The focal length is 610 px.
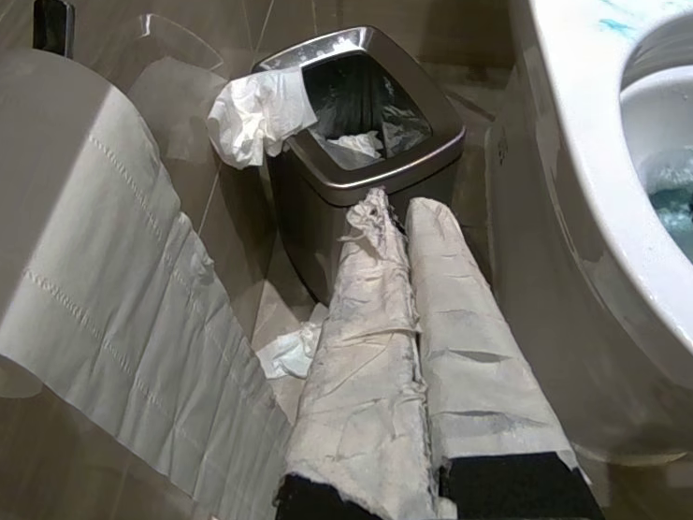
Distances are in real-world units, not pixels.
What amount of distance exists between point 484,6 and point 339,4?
242 mm

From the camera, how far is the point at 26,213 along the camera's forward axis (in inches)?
7.30

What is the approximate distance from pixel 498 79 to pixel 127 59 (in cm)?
81.4

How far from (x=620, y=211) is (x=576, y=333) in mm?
148

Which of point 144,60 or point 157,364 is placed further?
point 144,60

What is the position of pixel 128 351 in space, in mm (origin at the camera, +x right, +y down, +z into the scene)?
(-86, 36, 240)

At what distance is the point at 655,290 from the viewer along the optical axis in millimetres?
384

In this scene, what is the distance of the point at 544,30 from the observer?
52.1cm

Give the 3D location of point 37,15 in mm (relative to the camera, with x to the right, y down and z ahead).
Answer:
(-111, -88, 216)

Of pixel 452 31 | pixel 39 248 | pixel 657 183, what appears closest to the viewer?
pixel 39 248

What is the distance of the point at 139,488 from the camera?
490mm

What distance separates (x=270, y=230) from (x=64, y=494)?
1.679ft

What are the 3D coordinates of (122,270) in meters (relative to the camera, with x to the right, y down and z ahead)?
(-0.084, 0.004, 0.228)

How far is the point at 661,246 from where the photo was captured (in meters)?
0.403

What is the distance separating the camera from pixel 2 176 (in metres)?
0.185

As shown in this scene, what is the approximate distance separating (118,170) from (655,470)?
2.375 ft

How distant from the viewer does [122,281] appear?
0.230m

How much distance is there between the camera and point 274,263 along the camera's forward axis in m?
0.867

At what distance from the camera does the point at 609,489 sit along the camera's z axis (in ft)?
2.341

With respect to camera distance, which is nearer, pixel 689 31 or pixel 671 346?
pixel 671 346

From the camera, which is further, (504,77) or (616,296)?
(504,77)

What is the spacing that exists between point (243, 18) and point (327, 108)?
14.4cm

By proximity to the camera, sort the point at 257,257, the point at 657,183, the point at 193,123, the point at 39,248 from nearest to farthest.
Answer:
the point at 39,248, the point at 193,123, the point at 657,183, the point at 257,257
